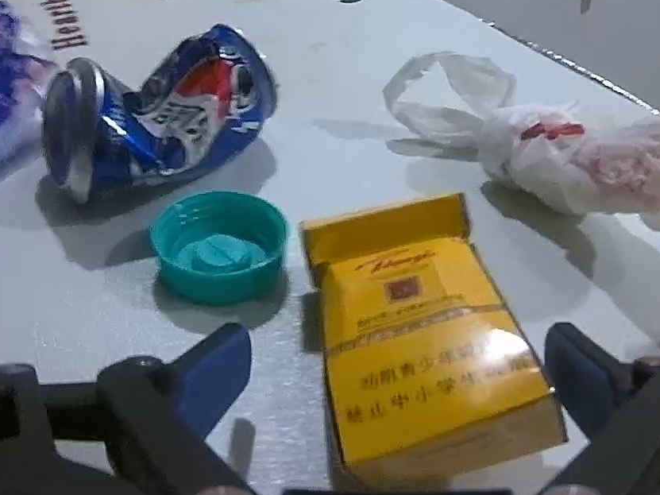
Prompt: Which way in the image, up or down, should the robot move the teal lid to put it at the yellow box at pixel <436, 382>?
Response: down

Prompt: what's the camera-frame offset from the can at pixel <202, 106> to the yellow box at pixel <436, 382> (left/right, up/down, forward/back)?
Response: right 0.091m, then down 0.082m, then back 0.091m

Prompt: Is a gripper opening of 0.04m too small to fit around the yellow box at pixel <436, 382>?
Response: yes

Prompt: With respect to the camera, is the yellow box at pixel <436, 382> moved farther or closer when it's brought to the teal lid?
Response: farther

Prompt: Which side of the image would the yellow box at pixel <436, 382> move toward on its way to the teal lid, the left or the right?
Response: left

